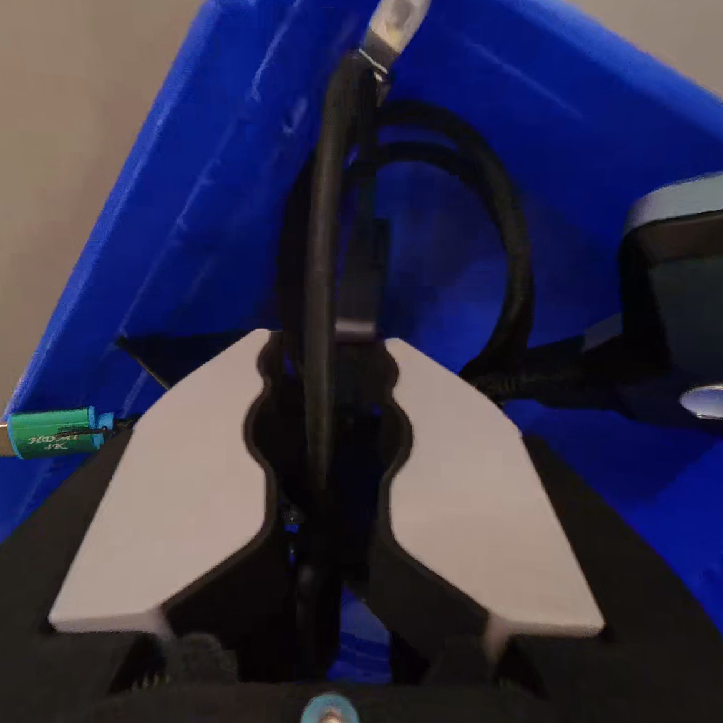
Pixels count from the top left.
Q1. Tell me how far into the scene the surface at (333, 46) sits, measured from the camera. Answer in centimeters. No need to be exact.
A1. 17

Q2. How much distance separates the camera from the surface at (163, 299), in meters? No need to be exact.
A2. 0.18

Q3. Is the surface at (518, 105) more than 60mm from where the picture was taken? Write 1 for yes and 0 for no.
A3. 1

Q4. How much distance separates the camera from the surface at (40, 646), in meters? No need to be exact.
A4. 0.06

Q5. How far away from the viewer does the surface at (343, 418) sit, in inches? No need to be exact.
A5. 6

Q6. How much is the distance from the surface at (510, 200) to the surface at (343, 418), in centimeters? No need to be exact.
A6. 8

